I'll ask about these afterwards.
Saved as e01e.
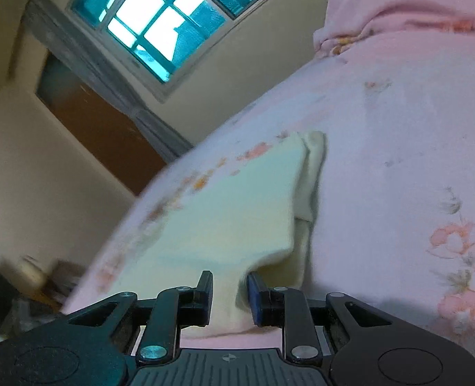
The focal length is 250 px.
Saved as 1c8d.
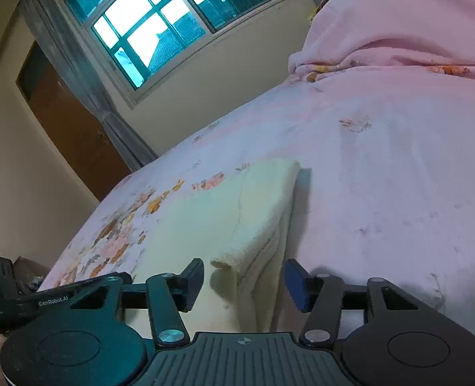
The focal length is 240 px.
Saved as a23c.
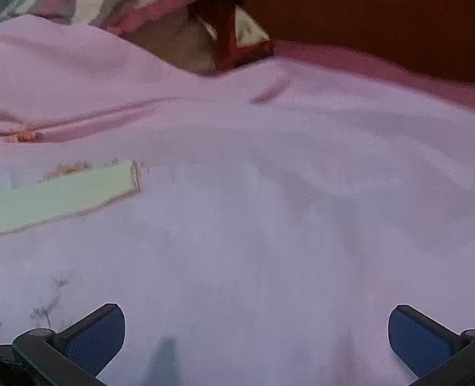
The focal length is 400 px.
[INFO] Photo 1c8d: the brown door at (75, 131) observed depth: 201.3 centimetres.
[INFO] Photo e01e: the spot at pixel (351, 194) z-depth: 20.2 centimetres.
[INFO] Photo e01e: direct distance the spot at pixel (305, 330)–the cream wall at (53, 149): 304.7 centimetres.
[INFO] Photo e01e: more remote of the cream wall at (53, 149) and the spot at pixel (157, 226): The cream wall at (53, 149).
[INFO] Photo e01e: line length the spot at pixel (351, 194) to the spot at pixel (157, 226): 51.9 centimetres.
